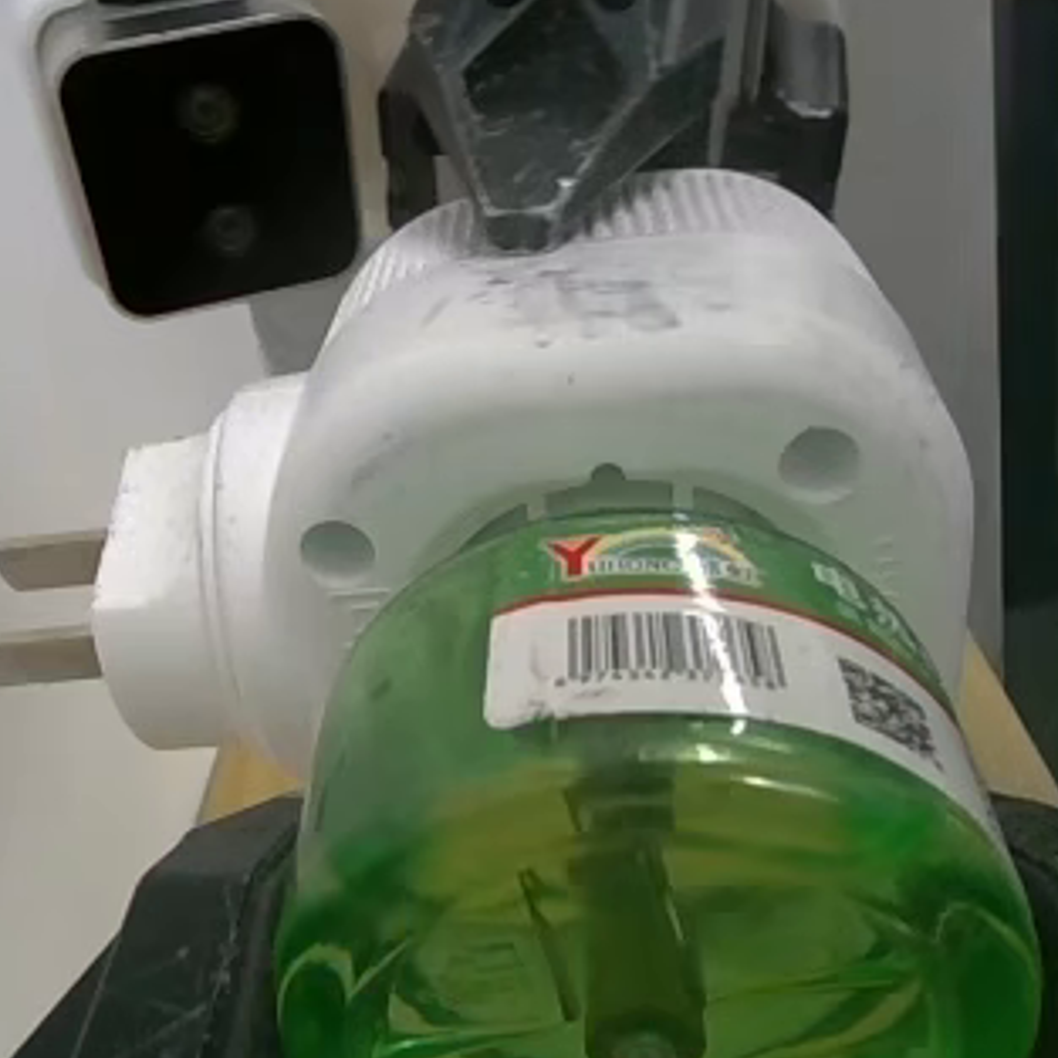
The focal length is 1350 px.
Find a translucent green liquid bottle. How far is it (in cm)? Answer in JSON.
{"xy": [660, 961], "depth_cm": 7.1}
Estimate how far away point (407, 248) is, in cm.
11.0
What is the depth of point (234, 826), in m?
0.09
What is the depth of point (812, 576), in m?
0.08
